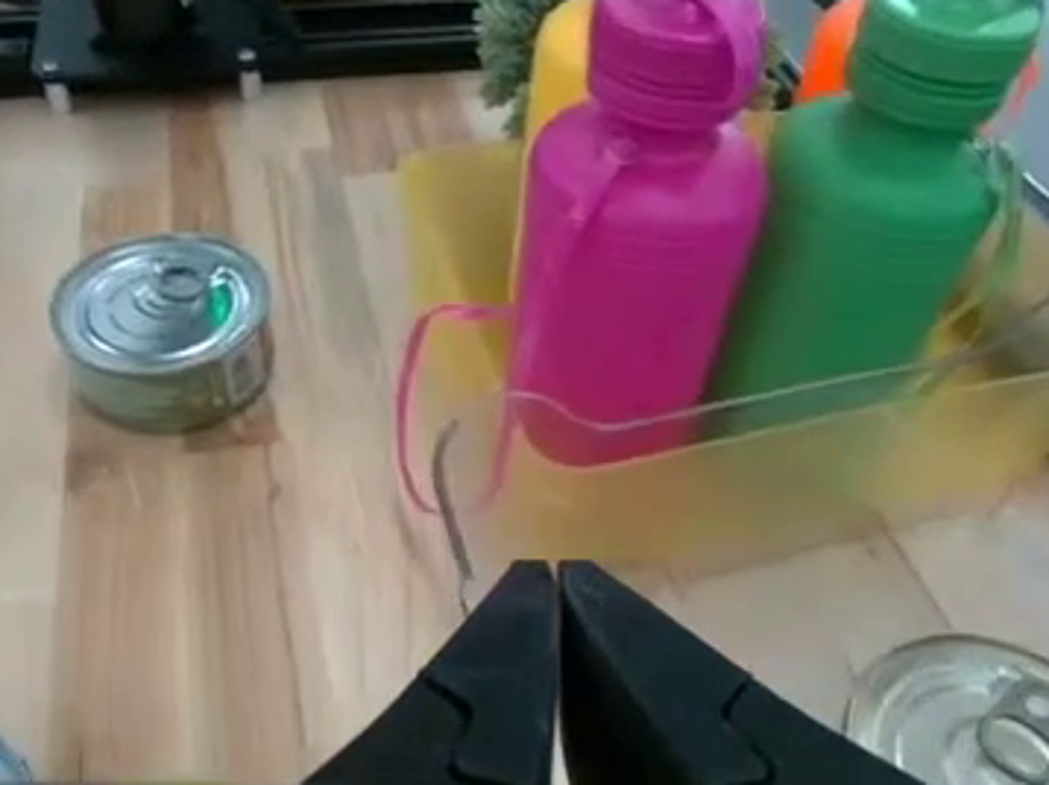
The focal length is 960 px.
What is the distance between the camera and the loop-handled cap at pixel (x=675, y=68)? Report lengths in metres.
0.245

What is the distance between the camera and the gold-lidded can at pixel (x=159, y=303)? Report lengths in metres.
0.382

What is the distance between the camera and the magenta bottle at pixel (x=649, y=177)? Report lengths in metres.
0.267

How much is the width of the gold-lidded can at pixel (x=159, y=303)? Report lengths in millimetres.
79

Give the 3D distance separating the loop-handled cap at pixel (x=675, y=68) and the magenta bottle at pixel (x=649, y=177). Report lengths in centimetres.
3.2

